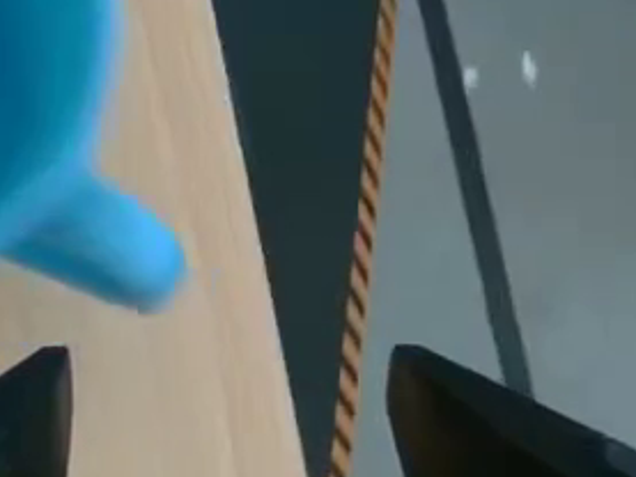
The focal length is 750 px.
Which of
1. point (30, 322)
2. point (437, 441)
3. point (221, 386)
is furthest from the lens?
point (221, 386)

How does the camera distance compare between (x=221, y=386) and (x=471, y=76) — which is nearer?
(x=221, y=386)

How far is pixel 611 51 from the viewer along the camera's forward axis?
1.877 meters

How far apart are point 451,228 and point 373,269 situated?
0.208 meters

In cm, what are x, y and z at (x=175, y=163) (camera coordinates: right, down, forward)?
(-4.3, -2.2, 22.1)

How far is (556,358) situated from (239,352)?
5.027ft

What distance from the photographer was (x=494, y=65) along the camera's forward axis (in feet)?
5.529

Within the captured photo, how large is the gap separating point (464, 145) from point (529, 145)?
17.6cm

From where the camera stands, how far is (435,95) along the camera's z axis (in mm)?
1588

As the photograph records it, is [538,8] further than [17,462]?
Yes

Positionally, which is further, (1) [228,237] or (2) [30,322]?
(1) [228,237]

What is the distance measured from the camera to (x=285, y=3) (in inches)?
55.41

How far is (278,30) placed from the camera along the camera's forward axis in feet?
4.564

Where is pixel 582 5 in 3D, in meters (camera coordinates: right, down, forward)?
(0.585, -0.532, 1.847)

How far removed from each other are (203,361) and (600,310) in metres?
1.651

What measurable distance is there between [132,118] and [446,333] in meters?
1.356

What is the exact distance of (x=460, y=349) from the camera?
5.026 feet

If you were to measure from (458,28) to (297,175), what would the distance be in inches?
21.16

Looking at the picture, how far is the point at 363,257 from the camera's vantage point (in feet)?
4.713

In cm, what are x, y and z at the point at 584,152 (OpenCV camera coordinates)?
(57.1, -18.9, 178.7)

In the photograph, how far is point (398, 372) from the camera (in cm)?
10.7

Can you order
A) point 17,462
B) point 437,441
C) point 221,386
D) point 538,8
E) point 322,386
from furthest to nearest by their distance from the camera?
point 538,8, point 322,386, point 221,386, point 437,441, point 17,462

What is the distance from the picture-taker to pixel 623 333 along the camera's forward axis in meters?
1.768
